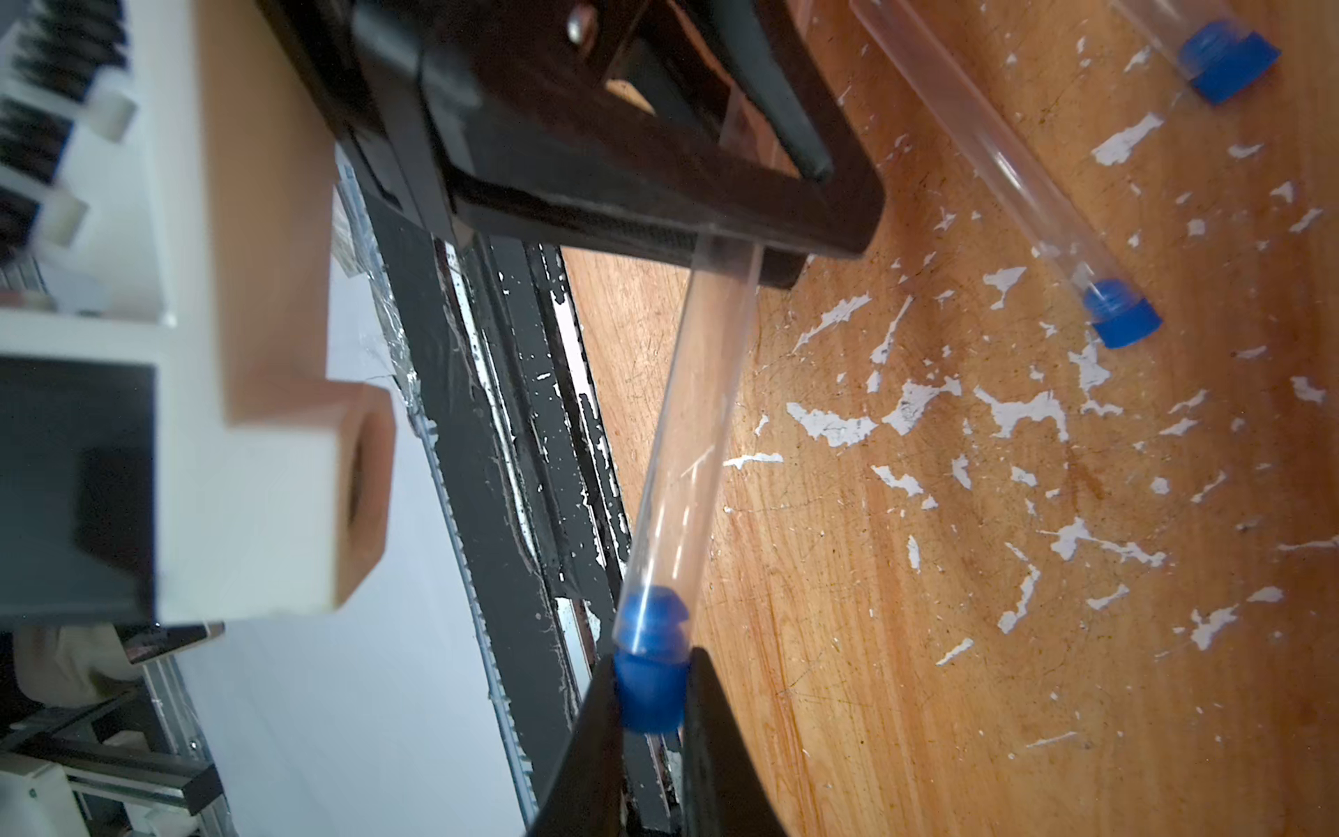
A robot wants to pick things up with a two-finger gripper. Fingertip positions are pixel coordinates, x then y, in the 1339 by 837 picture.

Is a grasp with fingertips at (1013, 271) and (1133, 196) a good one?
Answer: No

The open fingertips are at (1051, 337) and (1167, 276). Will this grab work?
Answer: Yes

